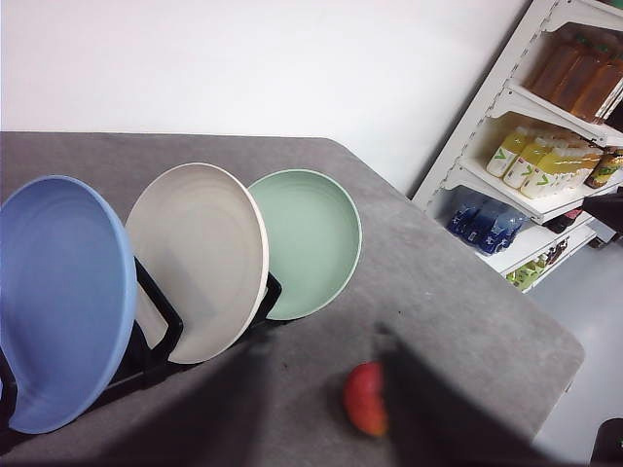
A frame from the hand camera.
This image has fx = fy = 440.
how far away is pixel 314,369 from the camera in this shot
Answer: Somewhere near 55.4 cm.
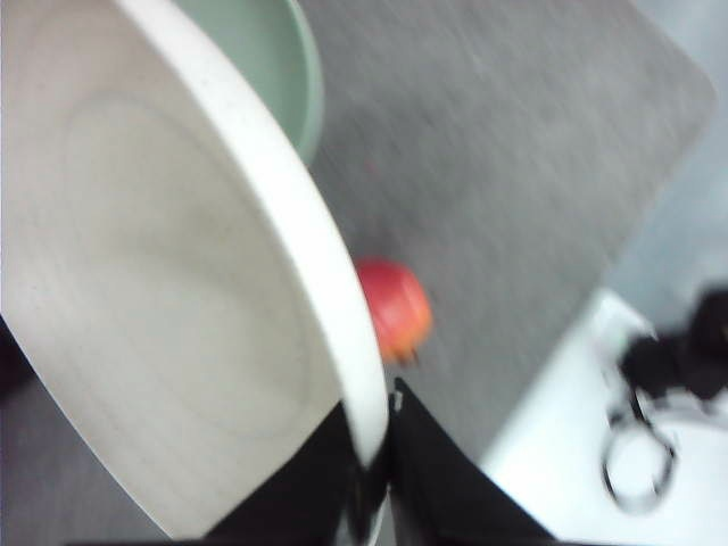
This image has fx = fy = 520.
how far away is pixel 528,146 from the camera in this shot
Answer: Somewhere near 55.6 cm.
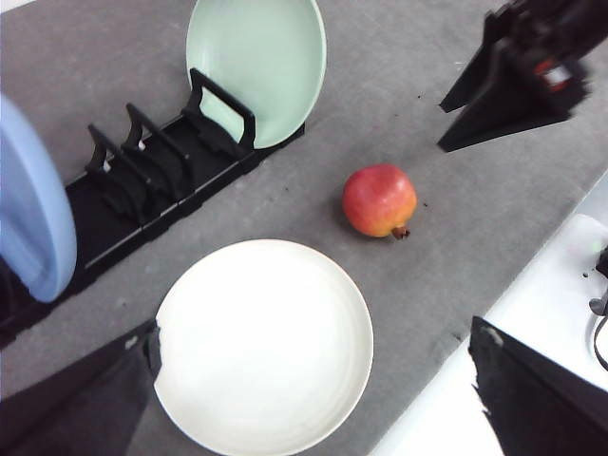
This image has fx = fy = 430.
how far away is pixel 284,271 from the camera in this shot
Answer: Somewhere near 45.2 cm.
